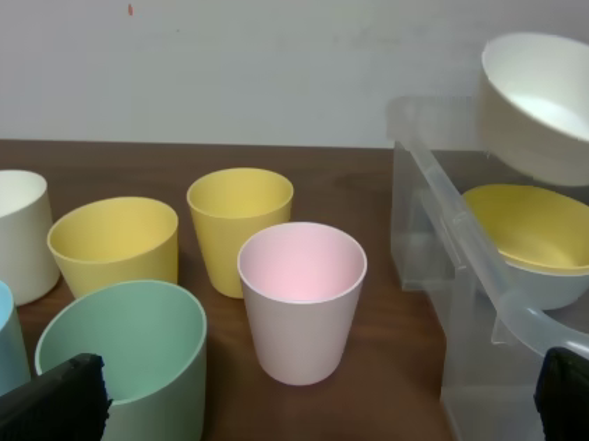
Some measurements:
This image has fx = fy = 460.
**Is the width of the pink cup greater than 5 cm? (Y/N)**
Y

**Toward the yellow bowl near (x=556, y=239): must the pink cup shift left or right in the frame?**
Right

